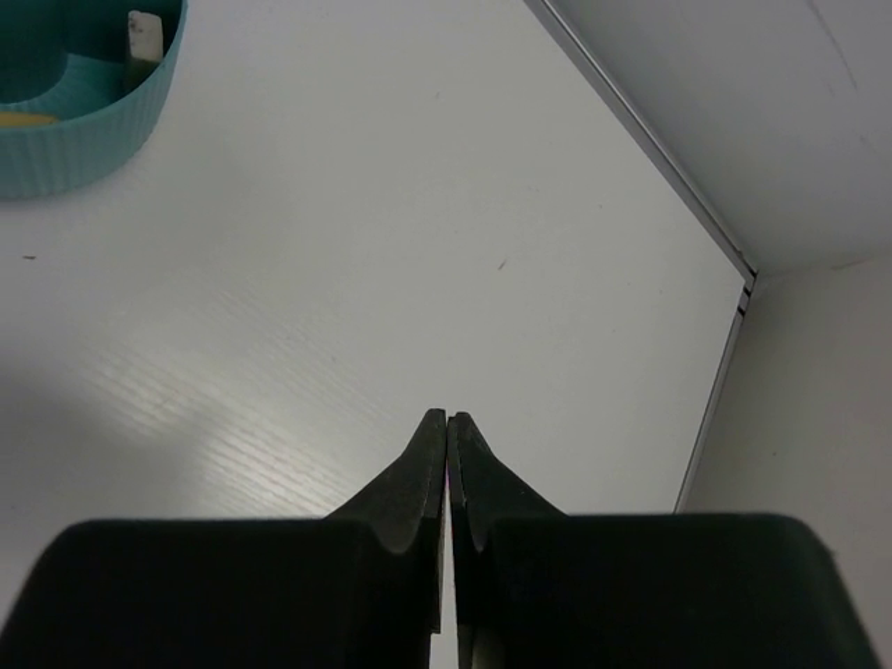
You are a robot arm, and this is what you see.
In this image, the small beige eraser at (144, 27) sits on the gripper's left.
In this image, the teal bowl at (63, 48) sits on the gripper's left.
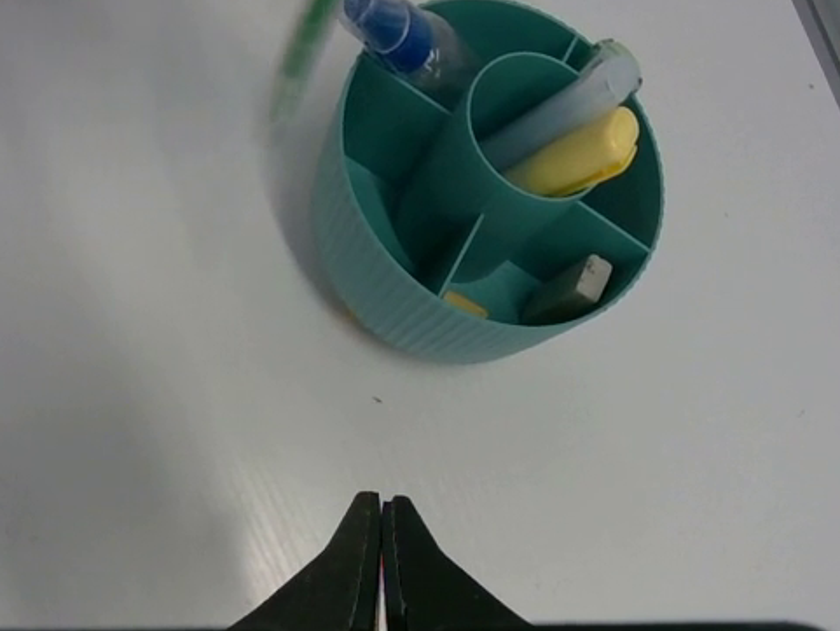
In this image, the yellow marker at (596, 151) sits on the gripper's right.
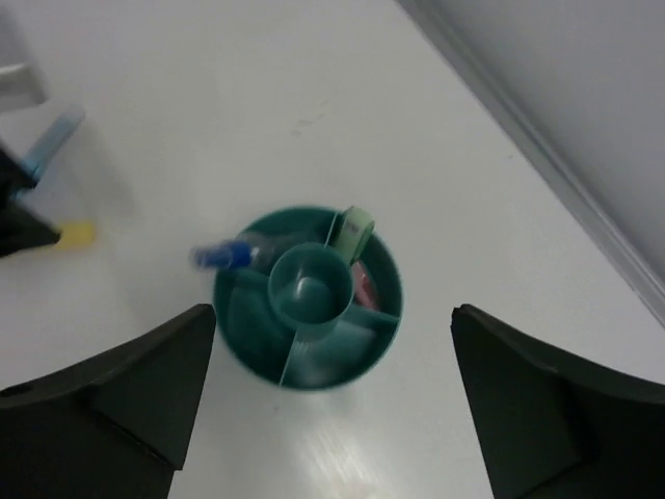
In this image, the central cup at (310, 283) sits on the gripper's left.
